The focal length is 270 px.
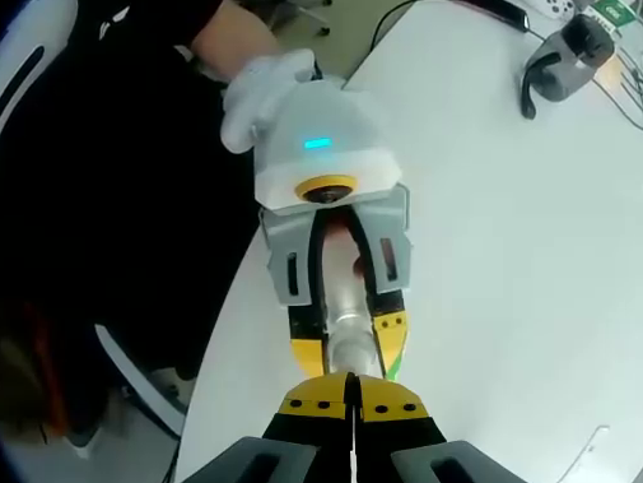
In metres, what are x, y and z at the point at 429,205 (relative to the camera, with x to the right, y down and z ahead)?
(0.098, -0.033, 0.231)

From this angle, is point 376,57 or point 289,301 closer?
point 289,301

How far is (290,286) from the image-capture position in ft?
0.550

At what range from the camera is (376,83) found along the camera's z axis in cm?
24.6

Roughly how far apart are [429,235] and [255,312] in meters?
0.174

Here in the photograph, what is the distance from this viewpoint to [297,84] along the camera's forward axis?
0.106 metres

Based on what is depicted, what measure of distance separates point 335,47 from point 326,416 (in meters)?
1.457

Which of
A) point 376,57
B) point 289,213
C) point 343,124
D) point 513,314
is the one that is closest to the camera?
point 343,124

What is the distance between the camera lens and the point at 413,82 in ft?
0.797

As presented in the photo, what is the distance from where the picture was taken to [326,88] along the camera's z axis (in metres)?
0.105

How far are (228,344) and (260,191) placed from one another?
0.184 m

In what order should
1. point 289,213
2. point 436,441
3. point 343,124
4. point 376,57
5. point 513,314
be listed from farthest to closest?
1. point 376,57
2. point 513,314
3. point 289,213
4. point 343,124
5. point 436,441

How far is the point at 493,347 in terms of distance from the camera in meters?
0.213

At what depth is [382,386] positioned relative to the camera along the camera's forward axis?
0.293 ft

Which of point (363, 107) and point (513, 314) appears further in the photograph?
point (513, 314)

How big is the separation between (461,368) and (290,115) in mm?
255

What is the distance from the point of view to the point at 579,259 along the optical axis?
8.14 inches

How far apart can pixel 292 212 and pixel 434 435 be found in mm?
138

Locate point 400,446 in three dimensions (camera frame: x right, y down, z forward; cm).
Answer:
(2.0, 5.7, 5.7)

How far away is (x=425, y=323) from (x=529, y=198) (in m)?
0.173

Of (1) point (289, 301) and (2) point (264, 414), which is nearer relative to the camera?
(1) point (289, 301)

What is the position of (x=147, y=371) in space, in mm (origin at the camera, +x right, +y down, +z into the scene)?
(-261, 182, 299)

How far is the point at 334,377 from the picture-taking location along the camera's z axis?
0.319 ft
